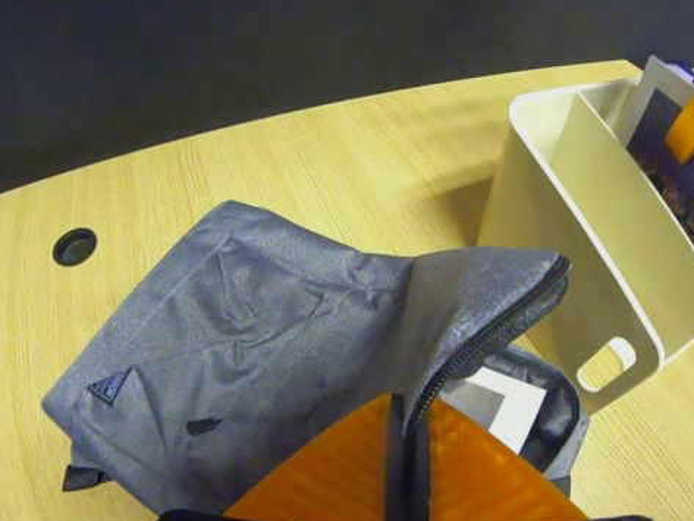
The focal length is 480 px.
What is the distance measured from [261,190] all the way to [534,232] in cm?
31.8

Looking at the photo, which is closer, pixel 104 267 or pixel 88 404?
pixel 88 404

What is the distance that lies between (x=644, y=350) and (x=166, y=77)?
55.1 cm

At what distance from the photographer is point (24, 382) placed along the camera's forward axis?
37.9 centimetres

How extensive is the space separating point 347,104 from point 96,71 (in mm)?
352

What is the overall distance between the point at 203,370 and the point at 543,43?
2.389 ft

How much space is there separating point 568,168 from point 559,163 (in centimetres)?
1.2

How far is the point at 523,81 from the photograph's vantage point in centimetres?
68.9

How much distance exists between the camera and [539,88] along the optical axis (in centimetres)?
67.7

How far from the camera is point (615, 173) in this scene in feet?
1.151

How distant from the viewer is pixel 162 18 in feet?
1.289

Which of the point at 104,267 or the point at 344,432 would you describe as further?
the point at 104,267

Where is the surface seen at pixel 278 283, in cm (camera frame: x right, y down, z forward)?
(-6.1, 2.4, 41.3)

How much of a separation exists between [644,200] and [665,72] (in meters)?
0.124

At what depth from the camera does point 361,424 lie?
125 millimetres

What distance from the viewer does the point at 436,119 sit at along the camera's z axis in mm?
618

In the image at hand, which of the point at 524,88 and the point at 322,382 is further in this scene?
the point at 524,88

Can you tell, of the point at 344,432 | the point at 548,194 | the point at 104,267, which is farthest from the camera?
the point at 104,267

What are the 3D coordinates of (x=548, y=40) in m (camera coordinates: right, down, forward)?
(0.325, -0.408, 0.638)

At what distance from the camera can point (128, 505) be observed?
0.317 meters

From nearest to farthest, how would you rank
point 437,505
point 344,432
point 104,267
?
1. point 437,505
2. point 344,432
3. point 104,267

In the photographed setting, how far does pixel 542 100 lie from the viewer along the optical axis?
1.145ft

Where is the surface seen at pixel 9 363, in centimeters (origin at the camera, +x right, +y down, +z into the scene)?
(-35.7, 13.0, 39.0)
